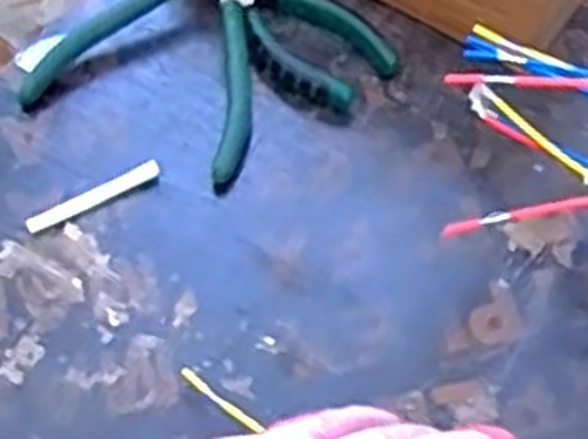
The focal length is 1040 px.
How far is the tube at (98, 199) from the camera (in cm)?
49.3
